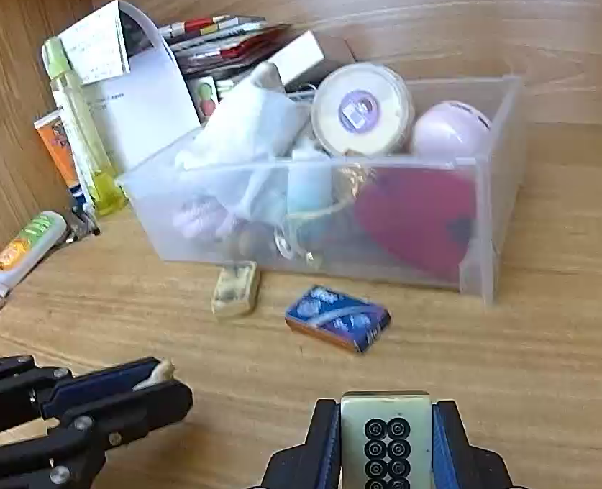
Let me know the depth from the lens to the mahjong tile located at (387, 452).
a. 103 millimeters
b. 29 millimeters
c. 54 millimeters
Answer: a
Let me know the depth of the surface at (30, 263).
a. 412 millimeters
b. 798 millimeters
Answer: a
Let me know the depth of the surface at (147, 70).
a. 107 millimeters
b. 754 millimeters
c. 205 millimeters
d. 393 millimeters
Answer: d
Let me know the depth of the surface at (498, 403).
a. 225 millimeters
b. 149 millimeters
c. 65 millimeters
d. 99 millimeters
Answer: b
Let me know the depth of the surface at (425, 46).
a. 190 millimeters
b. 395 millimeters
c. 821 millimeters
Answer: b
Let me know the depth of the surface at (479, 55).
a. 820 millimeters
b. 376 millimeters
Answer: b
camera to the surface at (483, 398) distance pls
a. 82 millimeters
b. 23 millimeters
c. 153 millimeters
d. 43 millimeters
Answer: c
